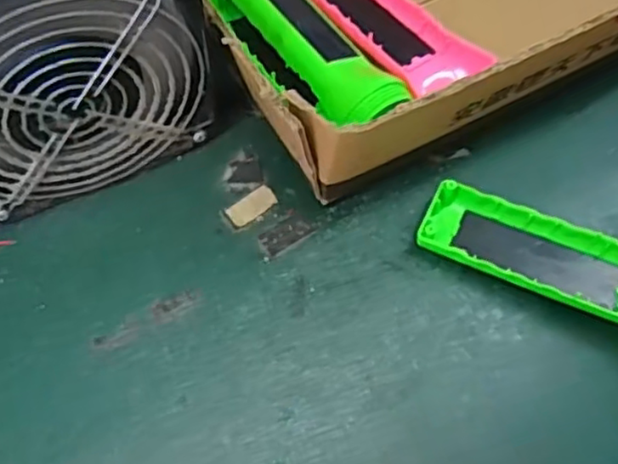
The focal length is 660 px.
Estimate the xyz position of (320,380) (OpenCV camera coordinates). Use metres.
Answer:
(0.006, 0.079, 0.350)

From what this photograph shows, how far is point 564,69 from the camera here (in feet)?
1.274

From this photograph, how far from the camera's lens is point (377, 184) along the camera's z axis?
40.5 centimetres

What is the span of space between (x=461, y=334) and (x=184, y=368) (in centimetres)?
15.1

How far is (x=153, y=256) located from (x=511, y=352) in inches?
8.09

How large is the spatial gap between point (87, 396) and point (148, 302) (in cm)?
6.0

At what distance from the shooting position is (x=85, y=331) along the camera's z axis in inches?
13.98

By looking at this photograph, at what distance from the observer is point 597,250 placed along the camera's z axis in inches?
14.68

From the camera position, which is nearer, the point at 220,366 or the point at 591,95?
the point at 220,366

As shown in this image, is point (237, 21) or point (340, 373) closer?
point (340, 373)

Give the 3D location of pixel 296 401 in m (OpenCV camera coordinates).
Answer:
(-0.007, 0.089, 0.345)

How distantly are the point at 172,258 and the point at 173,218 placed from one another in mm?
26

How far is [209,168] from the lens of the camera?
1.329 ft

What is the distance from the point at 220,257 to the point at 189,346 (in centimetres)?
5.5

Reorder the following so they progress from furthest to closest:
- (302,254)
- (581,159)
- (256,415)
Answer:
(581,159), (302,254), (256,415)

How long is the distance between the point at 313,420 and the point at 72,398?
0.127m

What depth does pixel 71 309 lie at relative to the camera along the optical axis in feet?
1.185

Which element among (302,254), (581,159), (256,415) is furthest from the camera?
(581,159)

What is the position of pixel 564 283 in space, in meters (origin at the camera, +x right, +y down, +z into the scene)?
(0.137, 0.028, 0.367)

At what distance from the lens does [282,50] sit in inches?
15.71

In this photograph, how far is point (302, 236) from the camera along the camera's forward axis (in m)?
0.383

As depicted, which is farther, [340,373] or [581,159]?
[581,159]

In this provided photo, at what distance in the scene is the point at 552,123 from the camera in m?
0.424
